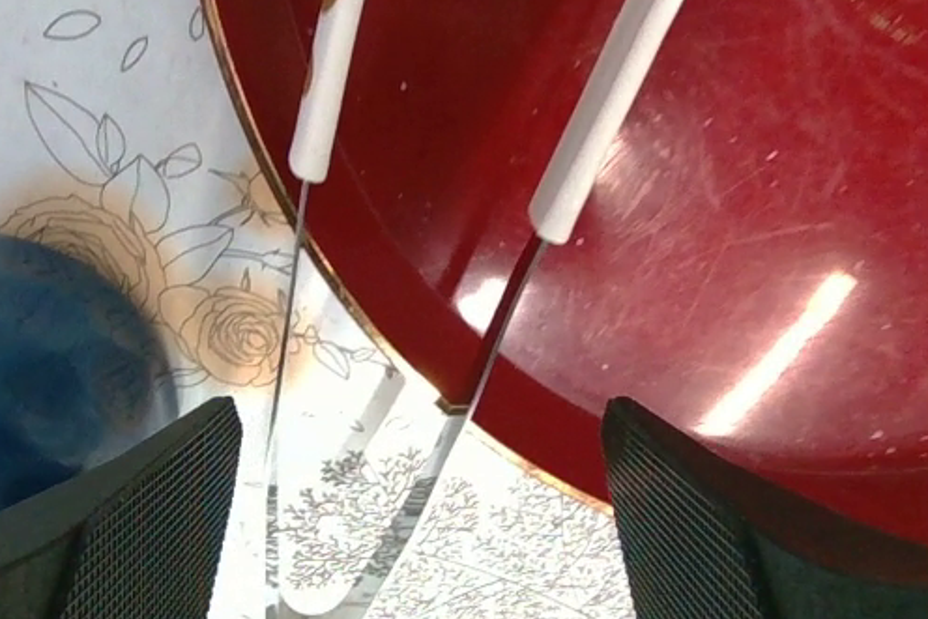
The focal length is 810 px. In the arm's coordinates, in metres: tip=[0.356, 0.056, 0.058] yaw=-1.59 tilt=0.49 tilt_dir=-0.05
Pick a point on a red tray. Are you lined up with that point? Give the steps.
Red tray: pixel (925, 129)
Where the gripper would land: (424, 359)
Gap right in the picture ≈ 0.108 m
Gap up in the picture ≈ 0.044 m
Picture right, in the arm's axes = (cos(yaw), sin(yaw)) = (cos(-1.59), sin(-1.59)) = (-0.019, -1.000)
Picture up, in the arm's axes = (-sin(yaw), cos(yaw)) = (1.000, -0.019)
Move = gap right * picture right + gap up * picture up = 0.108 * (-0.019, -1.000) + 0.044 * (1.000, -0.019) = (0.042, -0.109) m
New position = tip + move = (0.356, 0.056) + (0.042, -0.109) = (0.398, -0.053) m
Length of the move = sqrt(0.042^2 + (-0.109)^2) = 0.117 m
Lined up (within 0.02 m)? 0.117 >= 0.02, so no
